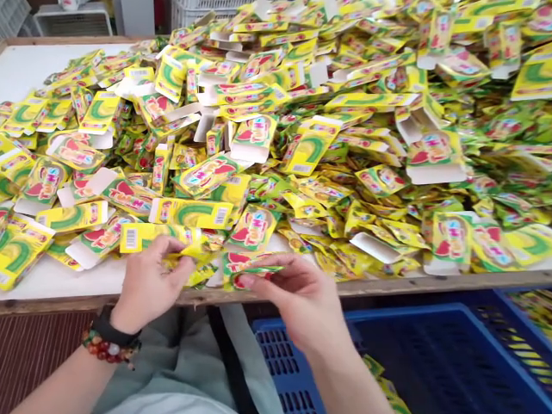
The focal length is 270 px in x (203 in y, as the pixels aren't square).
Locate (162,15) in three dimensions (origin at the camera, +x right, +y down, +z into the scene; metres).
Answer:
(-0.729, -1.766, 1.641)

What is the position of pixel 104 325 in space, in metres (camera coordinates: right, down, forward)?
(-0.161, 0.158, 0.231)

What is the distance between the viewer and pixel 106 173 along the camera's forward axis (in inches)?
12.99

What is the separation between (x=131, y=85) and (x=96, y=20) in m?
1.794

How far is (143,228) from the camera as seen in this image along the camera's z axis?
13.83 inches

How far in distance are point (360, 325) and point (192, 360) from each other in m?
0.803

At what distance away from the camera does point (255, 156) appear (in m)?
0.423

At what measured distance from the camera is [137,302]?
244mm

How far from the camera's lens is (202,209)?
0.391 m

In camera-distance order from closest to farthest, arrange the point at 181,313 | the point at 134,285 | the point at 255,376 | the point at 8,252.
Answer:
the point at 134,285 < the point at 8,252 < the point at 255,376 < the point at 181,313

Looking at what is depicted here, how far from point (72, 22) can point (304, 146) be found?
2055 millimetres

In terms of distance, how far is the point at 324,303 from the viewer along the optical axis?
0.283m

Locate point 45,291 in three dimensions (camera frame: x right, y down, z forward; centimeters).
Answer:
(-31.6, 16.8, 30.6)

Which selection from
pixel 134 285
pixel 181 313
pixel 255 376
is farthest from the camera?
pixel 181 313

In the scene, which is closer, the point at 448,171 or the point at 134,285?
the point at 134,285

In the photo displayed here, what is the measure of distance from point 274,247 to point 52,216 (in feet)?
1.142

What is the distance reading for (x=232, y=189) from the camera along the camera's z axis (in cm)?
41.7

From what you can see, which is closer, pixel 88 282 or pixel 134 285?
pixel 134 285

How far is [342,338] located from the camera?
0.275 meters

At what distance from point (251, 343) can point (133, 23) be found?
7.116 ft

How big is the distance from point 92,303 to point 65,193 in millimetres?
231

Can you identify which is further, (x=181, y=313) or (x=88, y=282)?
(x=181, y=313)

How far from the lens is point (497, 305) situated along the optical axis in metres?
0.900
